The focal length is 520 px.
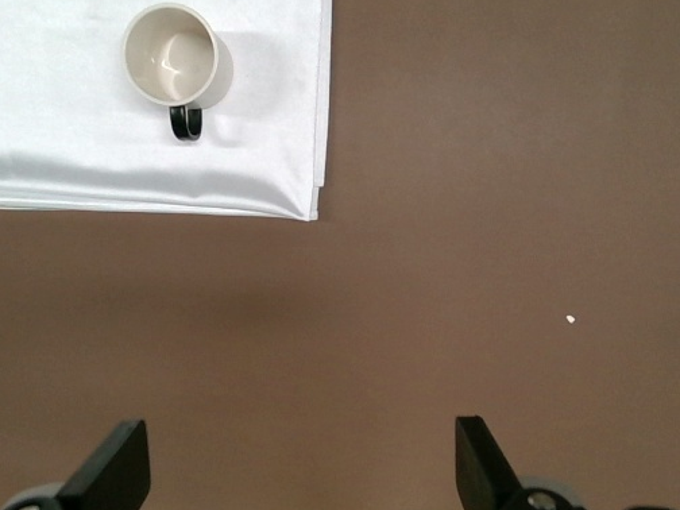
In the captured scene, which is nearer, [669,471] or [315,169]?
[315,169]

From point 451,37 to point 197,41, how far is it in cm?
27.8

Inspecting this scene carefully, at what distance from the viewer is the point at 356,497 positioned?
650 mm

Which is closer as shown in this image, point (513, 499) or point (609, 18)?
point (513, 499)

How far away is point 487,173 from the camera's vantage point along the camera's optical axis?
58.1cm

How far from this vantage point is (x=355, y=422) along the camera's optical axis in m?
0.63

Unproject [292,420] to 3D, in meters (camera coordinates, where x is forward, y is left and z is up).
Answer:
(0.636, 0.058, -0.199)

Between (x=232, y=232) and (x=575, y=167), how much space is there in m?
0.39

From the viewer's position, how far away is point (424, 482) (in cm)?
64.4

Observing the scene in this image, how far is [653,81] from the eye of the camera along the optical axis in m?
0.56

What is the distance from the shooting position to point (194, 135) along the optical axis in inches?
22.15

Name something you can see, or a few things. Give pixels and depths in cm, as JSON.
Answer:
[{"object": "tiny white crumb", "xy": [571, 320], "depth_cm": 60.6}, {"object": "white mug", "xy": [170, 55], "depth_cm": 56.9}]

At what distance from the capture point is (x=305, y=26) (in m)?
0.56

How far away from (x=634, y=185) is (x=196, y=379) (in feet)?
1.81

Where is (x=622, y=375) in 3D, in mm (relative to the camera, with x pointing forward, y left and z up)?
(615, -331, -141)

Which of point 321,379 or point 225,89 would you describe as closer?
point 225,89

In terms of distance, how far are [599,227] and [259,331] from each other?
1.336 ft

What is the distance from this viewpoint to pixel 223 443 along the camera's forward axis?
643mm
